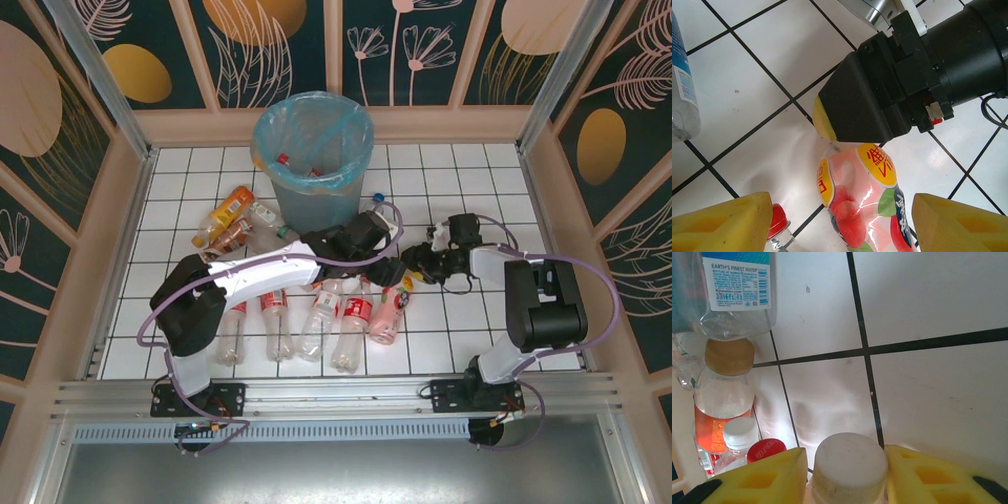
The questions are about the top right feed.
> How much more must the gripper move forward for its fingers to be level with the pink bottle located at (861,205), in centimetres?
It's 4.0 centimetres.
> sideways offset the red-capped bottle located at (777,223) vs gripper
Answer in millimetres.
Something like 47 millimetres left.
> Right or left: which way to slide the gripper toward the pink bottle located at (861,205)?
Right.
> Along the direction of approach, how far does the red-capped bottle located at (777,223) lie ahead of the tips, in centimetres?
The red-capped bottle located at (777,223): 3.7 centimetres.
